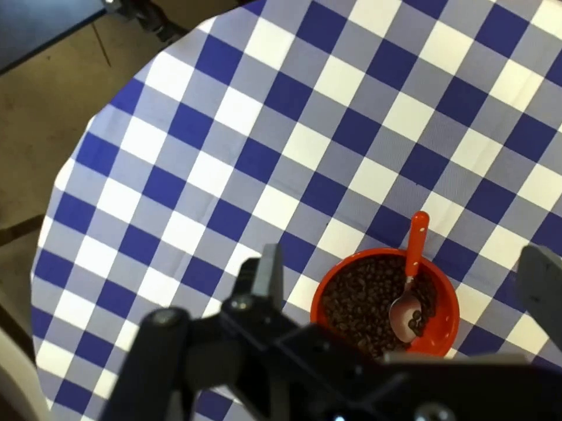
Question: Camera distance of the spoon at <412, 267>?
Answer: 446 mm

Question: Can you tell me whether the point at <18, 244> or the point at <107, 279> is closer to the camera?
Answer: The point at <107, 279>

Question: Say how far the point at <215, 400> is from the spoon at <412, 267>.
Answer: 333 mm

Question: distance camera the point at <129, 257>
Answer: 556 mm

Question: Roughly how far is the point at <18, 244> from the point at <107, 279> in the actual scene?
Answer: 1064 mm

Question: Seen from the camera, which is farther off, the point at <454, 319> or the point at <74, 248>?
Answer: The point at <74, 248>

